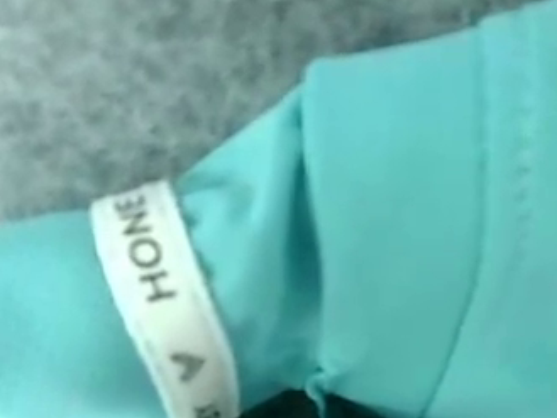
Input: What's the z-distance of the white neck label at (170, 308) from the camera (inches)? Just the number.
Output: 3.9
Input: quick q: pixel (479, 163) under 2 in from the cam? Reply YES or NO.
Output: NO
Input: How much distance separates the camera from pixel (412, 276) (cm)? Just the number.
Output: 10.2
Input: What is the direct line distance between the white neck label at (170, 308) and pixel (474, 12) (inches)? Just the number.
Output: 2.1
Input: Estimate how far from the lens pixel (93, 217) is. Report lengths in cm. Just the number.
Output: 10.0
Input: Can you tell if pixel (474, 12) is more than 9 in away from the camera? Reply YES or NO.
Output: NO
